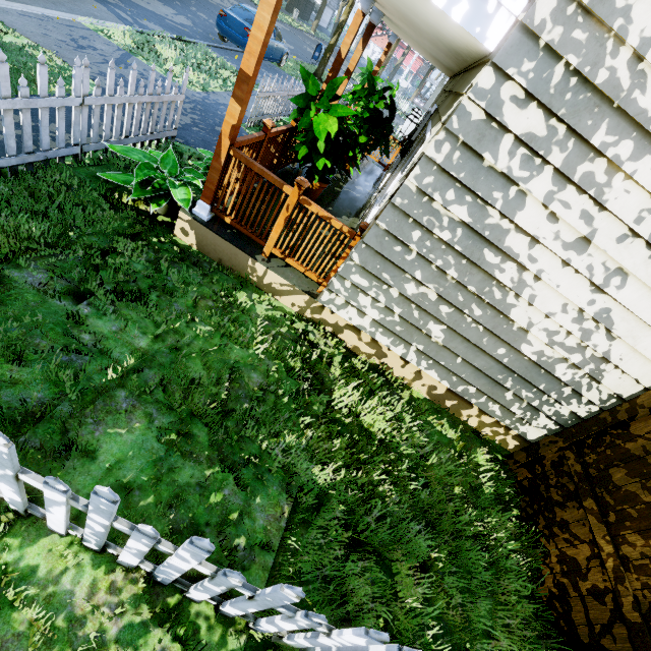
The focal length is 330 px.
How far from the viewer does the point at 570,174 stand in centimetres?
274

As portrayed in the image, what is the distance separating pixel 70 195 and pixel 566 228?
507cm

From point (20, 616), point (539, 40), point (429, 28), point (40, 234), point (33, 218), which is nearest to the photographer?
point (20, 616)

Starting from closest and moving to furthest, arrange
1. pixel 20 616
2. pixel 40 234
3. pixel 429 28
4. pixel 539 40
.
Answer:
pixel 20 616 → pixel 539 40 → pixel 40 234 → pixel 429 28

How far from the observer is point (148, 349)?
3.00 metres

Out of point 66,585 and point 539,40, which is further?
point 539,40

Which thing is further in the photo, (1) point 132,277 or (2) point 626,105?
(1) point 132,277

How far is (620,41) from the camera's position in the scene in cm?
226

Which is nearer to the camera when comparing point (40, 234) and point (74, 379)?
point (74, 379)

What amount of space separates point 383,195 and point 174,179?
2.94 metres

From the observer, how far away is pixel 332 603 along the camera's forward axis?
2.50 metres

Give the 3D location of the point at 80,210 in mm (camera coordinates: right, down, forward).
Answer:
(-2679, -1264, 3564)

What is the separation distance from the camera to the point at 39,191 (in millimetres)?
3568

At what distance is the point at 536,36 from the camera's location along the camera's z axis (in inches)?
92.3

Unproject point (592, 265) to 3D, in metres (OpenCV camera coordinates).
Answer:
(2.54, -0.57, 3.10)

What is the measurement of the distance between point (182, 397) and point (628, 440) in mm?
4615

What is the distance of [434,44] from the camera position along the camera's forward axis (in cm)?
450

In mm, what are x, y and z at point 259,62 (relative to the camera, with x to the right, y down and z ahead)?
(-612, -2453, 3037)

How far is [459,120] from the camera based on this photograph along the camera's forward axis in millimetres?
2729

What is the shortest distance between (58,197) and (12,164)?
55 centimetres

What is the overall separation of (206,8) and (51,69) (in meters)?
15.3

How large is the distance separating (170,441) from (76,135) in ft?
13.0

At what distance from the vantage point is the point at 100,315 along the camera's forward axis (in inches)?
117
